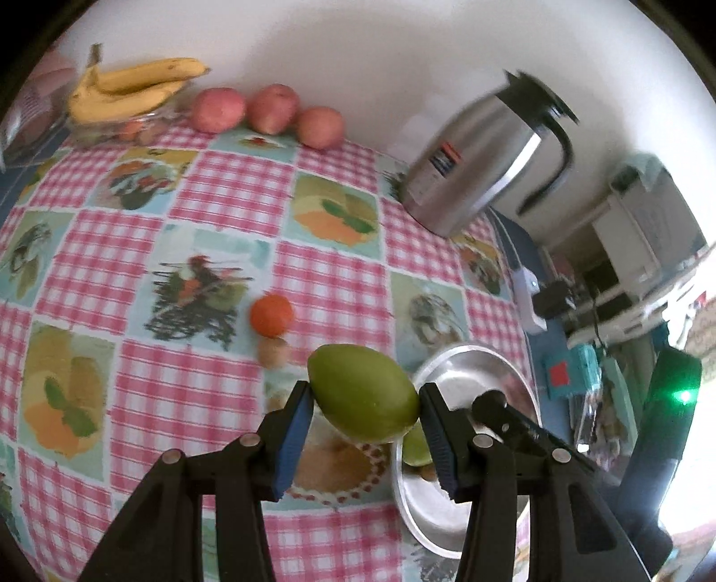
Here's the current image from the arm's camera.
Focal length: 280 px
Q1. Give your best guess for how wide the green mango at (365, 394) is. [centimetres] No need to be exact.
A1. 4 cm

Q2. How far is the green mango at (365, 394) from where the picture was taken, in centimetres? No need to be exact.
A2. 10 cm

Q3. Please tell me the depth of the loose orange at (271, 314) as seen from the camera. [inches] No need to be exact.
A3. 8 in

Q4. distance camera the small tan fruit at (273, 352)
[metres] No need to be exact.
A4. 0.20 m

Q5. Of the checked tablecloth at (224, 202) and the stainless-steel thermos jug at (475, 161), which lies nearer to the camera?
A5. The checked tablecloth

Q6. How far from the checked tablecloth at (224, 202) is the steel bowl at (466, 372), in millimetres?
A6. 325 mm

